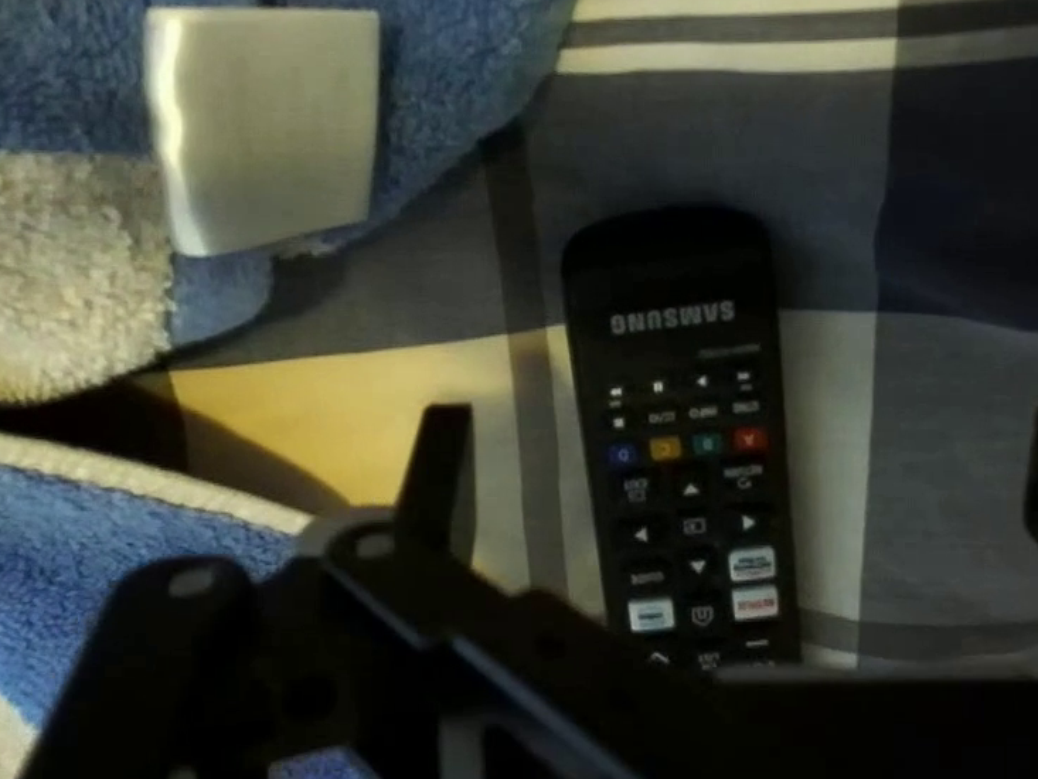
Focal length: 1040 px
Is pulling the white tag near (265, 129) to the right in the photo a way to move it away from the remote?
No.
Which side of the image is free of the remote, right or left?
Left.
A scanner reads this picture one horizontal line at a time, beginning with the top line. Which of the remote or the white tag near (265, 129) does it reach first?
The white tag.
